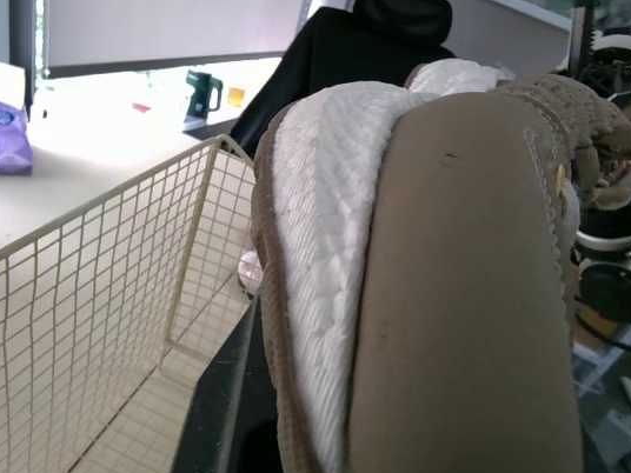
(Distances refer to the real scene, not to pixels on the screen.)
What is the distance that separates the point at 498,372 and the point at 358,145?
0.129ft

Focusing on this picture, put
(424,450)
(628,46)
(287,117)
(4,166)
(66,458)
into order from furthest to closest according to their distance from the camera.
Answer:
(4,166) > (66,458) > (628,46) > (287,117) > (424,450)

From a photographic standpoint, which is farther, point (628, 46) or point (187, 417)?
point (628, 46)

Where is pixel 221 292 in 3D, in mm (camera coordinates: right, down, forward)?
(-103, 61, 510)

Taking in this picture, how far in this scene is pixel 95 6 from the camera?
3.241 feet

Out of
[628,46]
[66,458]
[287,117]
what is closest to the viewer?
[287,117]

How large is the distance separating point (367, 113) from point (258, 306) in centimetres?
3.8

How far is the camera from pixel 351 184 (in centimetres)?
6.9

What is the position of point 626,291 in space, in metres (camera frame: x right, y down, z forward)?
(0.254, 0.045, 0.374)

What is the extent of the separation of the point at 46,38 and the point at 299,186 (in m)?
1.070

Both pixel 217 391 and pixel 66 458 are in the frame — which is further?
pixel 66 458

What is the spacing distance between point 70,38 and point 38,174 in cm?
52.2

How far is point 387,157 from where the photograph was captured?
0.075 meters

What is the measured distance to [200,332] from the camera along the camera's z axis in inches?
17.73

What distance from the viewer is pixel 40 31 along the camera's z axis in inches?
34.97

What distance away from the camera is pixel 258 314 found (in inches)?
2.68

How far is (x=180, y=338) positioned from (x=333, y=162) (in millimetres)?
401

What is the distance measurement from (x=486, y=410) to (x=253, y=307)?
0.035 metres

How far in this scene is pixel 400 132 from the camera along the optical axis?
78 mm

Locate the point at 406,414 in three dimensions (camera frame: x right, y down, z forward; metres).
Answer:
(0.012, 0.023, 0.059)

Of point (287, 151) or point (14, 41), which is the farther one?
point (14, 41)

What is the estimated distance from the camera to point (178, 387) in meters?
0.389

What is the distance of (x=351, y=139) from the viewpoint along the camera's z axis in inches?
2.96
